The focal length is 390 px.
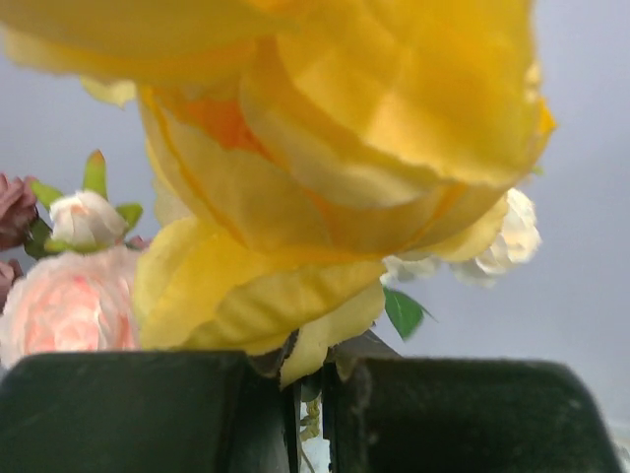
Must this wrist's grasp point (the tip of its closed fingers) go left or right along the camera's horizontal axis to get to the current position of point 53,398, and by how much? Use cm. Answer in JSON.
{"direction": "left", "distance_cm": 2.0}

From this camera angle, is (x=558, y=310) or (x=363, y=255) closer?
(x=363, y=255)

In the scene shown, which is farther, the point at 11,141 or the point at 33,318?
the point at 11,141

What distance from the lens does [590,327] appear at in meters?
0.499

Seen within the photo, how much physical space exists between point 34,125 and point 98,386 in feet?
1.274

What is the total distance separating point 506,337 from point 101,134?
22.47 inches

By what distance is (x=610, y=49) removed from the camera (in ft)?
1.202

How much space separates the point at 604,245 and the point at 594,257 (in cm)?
1.8

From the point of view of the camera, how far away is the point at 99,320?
0.157 meters

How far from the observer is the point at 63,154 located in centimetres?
35.9

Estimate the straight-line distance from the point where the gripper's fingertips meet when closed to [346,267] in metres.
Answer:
0.081

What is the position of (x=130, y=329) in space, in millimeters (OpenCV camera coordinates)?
(-82, 39, 167)

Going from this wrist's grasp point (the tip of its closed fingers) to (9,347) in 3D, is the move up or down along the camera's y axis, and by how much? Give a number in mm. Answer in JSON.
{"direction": "down", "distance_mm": 26}

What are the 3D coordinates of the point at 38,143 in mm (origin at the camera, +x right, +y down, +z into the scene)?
(-245, -85, 335)

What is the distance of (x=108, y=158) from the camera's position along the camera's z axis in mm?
412

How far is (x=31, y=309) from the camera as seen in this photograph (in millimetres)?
158

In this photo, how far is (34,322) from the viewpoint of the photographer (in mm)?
157

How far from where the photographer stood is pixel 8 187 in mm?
260

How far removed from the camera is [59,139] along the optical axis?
1.157 feet

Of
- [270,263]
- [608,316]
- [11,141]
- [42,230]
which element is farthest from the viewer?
[608,316]

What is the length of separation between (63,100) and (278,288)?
1.278ft

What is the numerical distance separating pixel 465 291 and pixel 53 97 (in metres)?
0.516

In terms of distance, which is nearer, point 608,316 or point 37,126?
point 37,126

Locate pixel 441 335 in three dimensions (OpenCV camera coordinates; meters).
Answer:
(0.186, 0.141, 0.568)

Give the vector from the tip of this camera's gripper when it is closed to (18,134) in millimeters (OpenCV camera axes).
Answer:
(-246, -107, 167)

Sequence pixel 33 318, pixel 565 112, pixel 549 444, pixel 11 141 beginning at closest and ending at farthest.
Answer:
pixel 549 444 → pixel 33 318 → pixel 11 141 → pixel 565 112

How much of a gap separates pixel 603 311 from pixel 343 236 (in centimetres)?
56.2
